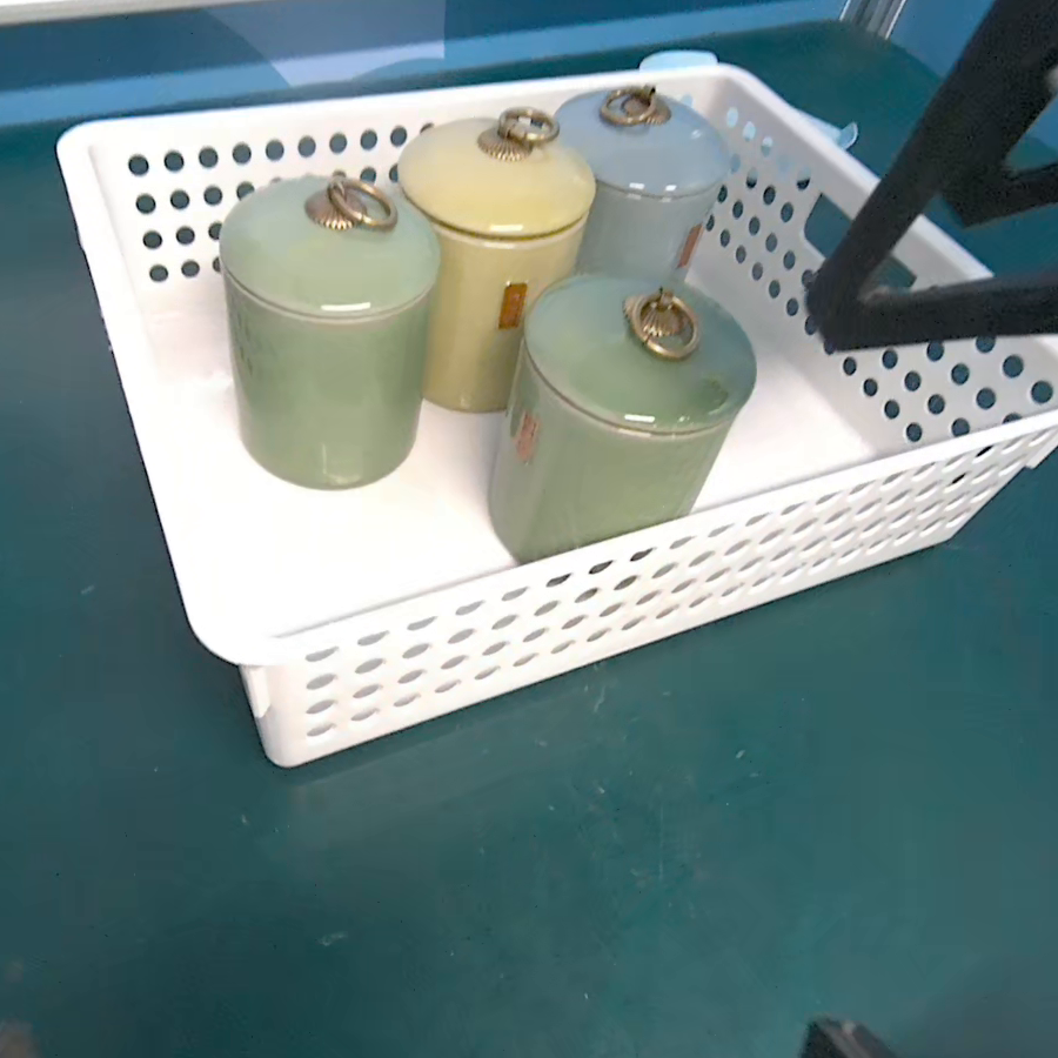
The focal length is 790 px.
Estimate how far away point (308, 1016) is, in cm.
22.1
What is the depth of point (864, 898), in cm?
25.5
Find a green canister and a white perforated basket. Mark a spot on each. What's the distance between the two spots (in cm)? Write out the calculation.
Green canister: at (323, 249), depth ≈ 26.7 cm
White perforated basket: at (809, 514), depth ≈ 26.5 cm
Offset across the image ≈ 18.4 cm
Depth offset = 26.7 − 26.5 = 0.2 cm
Distance = √(offset across the image² + depth offset²) = √(18.4² + 0.2²) = 18.4 cm
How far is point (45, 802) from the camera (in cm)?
24.5
